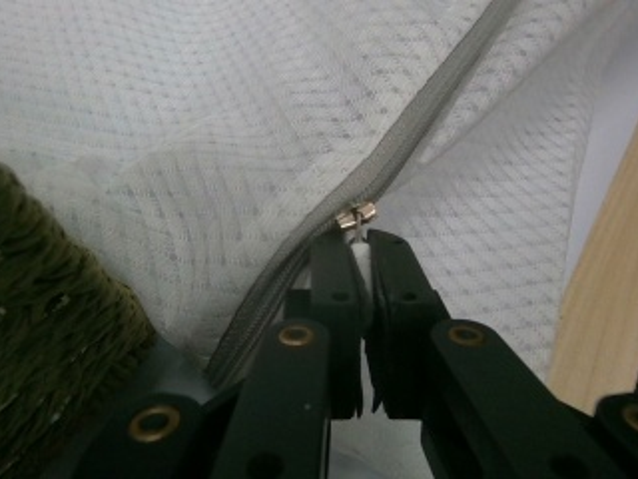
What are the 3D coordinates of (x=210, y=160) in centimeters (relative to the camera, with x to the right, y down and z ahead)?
(-3.3, -2.4, 13.1)

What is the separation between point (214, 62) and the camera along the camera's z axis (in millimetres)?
178

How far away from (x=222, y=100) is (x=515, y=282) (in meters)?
0.124

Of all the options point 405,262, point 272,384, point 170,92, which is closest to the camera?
point 272,384

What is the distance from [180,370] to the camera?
0.107m

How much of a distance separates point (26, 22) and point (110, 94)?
0.182 ft

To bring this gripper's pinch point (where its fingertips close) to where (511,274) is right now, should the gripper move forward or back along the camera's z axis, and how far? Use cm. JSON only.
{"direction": "forward", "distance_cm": 3.3}

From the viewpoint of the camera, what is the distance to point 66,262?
7.0 cm

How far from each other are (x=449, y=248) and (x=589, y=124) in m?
0.103

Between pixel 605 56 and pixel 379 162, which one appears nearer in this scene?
pixel 379 162

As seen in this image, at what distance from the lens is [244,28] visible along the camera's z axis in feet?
0.603

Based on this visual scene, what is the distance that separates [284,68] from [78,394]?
0.413ft

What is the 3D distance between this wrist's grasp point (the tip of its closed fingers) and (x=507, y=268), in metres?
0.066

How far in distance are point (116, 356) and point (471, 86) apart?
134 millimetres

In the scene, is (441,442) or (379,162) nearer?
(441,442)

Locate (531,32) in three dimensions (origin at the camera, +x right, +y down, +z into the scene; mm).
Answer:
(77, -75, 157)

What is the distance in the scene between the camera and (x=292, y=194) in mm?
107

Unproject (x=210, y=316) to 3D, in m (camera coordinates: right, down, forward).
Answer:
(-0.027, 0.019, 0.105)

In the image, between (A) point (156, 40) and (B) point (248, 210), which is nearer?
(B) point (248, 210)

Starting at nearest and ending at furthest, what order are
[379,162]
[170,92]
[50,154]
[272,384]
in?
[272,384], [379,162], [50,154], [170,92]

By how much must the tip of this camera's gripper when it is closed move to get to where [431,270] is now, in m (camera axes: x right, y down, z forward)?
(0.028, 0.003, 0.028)

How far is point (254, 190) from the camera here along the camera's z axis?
0.122 m

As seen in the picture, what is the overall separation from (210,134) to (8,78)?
3.55 inches

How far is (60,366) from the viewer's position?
0.089 m

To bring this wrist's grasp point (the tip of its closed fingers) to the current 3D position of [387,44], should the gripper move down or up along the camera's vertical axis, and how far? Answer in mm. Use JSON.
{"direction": "up", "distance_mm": 70}

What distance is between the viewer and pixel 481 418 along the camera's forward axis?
5.3 cm

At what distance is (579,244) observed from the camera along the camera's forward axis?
0.174m
